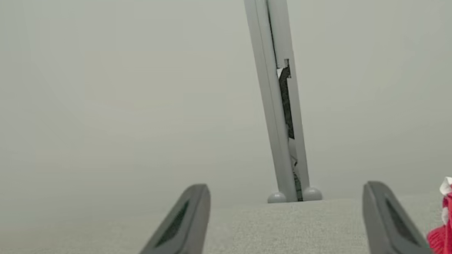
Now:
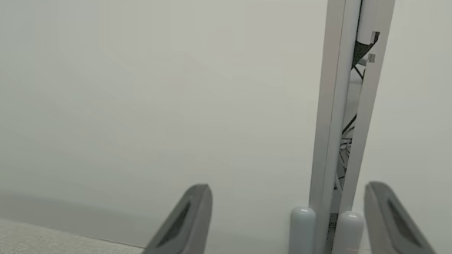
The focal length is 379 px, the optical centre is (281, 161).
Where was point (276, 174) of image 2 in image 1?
[251, 176]
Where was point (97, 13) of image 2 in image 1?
[112, 95]
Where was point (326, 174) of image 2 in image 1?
[284, 166]
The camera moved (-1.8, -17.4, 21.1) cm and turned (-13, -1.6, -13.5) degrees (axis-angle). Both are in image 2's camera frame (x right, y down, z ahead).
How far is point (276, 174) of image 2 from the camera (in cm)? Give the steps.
Same point in image 1: (251, 176)
Lens distortion: small
Corrected for the turn = (251, 176) rotated by (13, 1.6, 13.5) degrees = (269, 84)
Disparity in y = 84 - 174 = -90 px
Pixels from centre = 84 - 161 = -77 px
Depth = (focal length · move down - pixels from centre · move ahead) / disparity = (379 · (-17.4) - (-77) · 21.1) / (-90) = (-6594.6 - (-1624.7)) / (-90) = -4969.9 / (-90) = 55.2 cm
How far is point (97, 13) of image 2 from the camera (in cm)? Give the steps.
Same point in image 1: (112, 95)
Lens distortion: small
Corrected for the turn = (112, 95) rotated by (13, 1.6, 13.5) degrees = (143, -37)
Disparity in y = -37 - 13 = -50 px
Pixels from centre = -37 - 161 = -198 px
Depth = (focal length · move down - pixels from centre · move ahead) / disparity = (379 · (-17.4) - (-198) · 21.1) / (-50) = (-6594.6 - (-4177.8)) / (-50) = -2416.8 / (-50) = 48.3 cm
